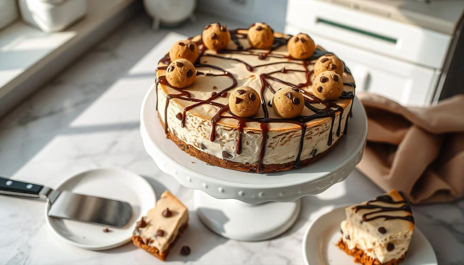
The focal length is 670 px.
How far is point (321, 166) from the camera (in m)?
0.807
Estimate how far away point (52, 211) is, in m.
0.882
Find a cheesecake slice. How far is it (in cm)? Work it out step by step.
Location: (161, 226)
Edge pixels: (145, 250), (177, 199)
Span in pixels = √((177 - 145)² + (250 - 199)²) = 60 px
Actual span ≈ 7.7 cm
Depth = focal length × actual span / span in pixels = 670 × 7.7 / 60 = 86.0 cm
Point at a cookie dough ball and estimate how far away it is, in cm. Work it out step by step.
Location: (244, 101)
Edge pixels: (229, 96), (259, 107)
Span in pixels = √((259 - 229)² + (107 - 96)²) = 32 px
Actual span ≈ 3.7 cm
Depth = focal length × actual span / span in pixels = 670 × 3.7 / 32 = 77.5 cm
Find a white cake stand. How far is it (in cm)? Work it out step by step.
Location: (251, 186)
Edge pixels: (156, 164), (344, 178)
Span in pixels = √((344 - 156)² + (178 - 164)²) = 189 px
Actual span ≈ 22.8 cm
Depth = focal length × actual span / span in pixels = 670 × 22.8 / 189 = 80.8 cm
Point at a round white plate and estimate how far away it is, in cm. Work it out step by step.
Location: (105, 189)
Edge pixels: (58, 236), (144, 179)
Span in pixels = √((144 - 58)² + (236 - 179)²) = 103 px
Actual span ≈ 14.2 cm
Depth = focal length × actual span / span in pixels = 670 × 14.2 / 103 = 92.4 cm
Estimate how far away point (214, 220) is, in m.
0.896
